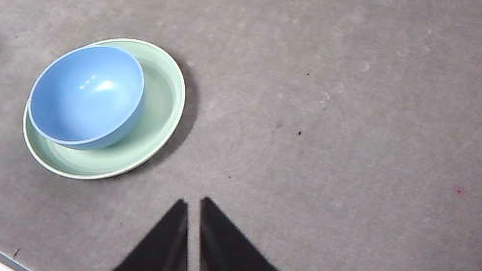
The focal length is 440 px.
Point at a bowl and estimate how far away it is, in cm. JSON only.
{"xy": [85, 98], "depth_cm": 54.4}
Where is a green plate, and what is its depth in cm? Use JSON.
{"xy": [163, 96], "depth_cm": 52.5}
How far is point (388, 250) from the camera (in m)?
0.41
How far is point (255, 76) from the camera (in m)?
0.53
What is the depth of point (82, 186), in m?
0.50
